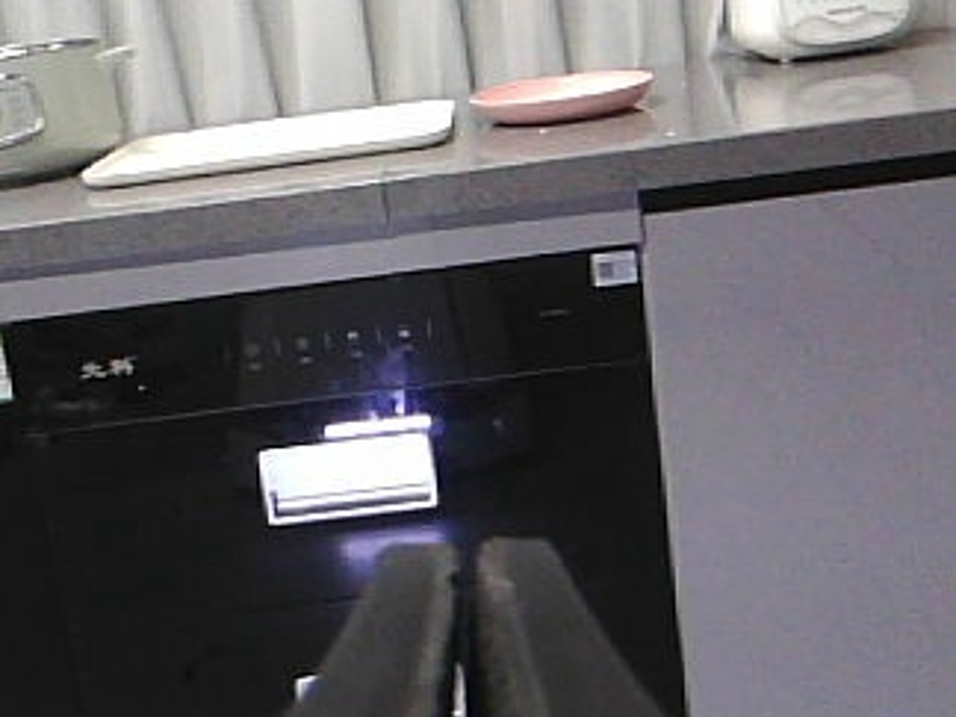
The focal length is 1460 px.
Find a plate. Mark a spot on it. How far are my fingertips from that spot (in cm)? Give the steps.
Where the fingertips would meet: pixel (469, 651), depth ≈ 12.0 cm
Plate: pixel (591, 92), depth ≈ 162.4 cm
Forward = object depth − fingertip depth = 162.4 − 12.0 = 150.4 cm
Right of the fingertips ≈ 13.7 cm
Down from the fingertips ≈ -24.6 cm
Total distance = √(forward² + right² + down²) = √(150.4² + 13.7² + (-24.6)²) = 153.0 cm
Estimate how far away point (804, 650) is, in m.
1.43
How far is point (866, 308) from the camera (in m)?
1.34
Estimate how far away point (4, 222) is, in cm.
135.9
